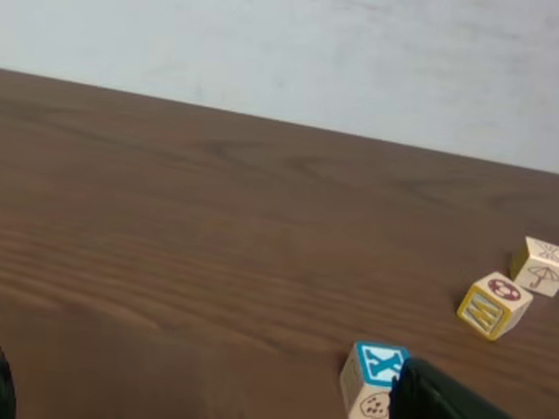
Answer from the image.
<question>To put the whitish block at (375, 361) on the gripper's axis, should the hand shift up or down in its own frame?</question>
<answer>Go down.</answer>
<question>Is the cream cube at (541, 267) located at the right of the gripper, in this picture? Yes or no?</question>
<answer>Yes.</answer>
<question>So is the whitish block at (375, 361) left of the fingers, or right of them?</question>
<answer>It's right for the whitish block at (375, 361).</answer>
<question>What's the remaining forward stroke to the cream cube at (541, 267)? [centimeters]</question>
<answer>I'd say 25.9 cm.</answer>
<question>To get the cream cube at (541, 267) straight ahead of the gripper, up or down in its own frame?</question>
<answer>The gripper should go down.</answer>
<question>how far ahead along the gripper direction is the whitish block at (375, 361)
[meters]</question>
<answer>Still 0.144 m.</answer>
